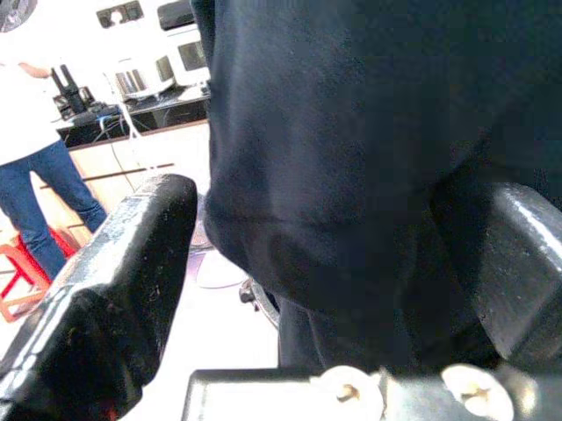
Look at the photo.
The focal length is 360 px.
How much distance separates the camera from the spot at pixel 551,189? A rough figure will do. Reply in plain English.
The spot at pixel 551,189 is at a depth of 9cm.
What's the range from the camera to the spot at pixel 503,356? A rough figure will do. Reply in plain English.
The spot at pixel 503,356 has a depth from the camera of 7cm.
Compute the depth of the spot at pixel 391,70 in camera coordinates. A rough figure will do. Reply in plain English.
The distance from the camera to the spot at pixel 391,70 is 7cm.
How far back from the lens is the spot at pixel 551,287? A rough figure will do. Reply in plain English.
The spot at pixel 551,287 lies at roughly 6cm from the camera.
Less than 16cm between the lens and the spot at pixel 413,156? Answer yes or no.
yes
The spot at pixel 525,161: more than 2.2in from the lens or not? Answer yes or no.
yes
